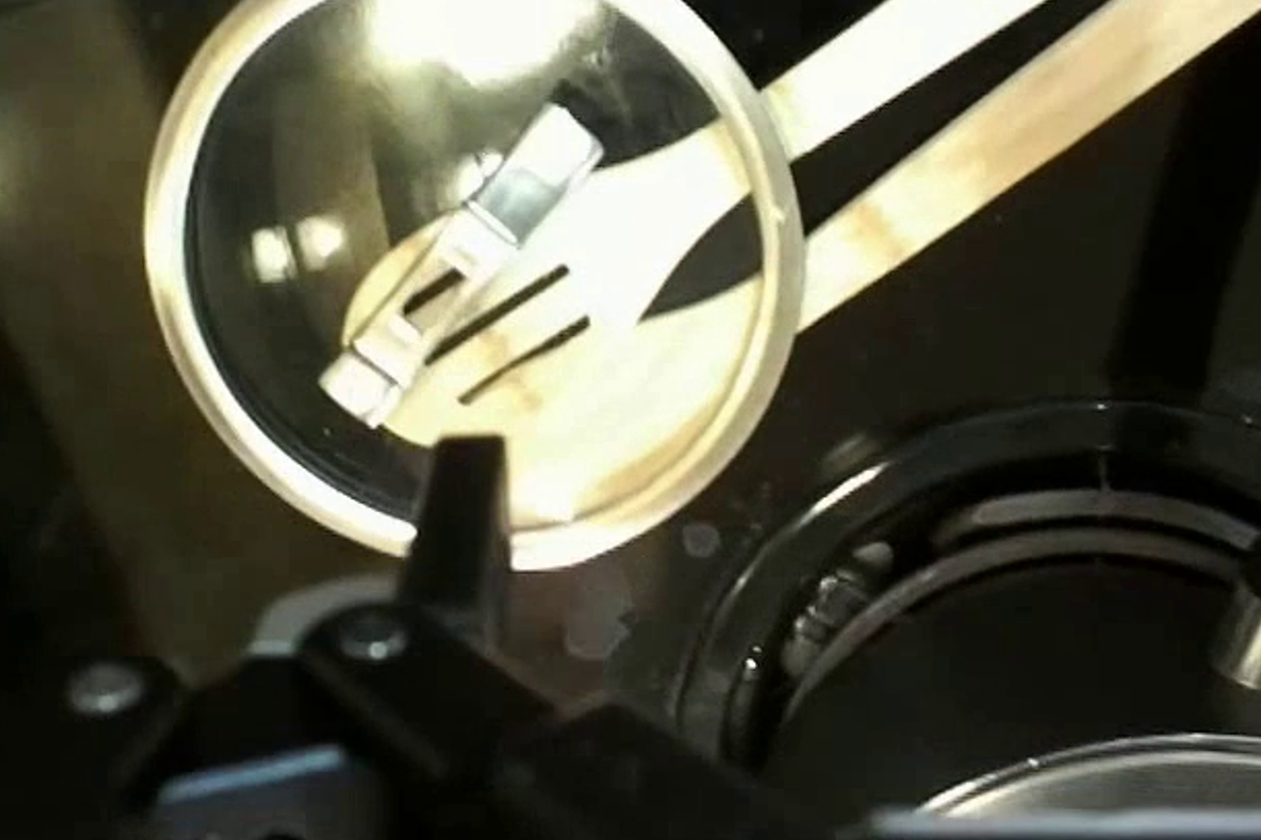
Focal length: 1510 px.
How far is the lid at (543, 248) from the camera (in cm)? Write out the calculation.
Real size ≈ 17.5 cm
Edges: (148, 202), (800, 279)
Size in the image = √((800 − 148)² + (279 − 202)²) = 657 px
Distance = focal length × real size ÷ size in the image = 1510 × 17.5 ÷ 657 = 40.2 cm
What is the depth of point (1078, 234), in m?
0.403
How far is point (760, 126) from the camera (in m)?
0.385
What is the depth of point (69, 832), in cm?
9.3
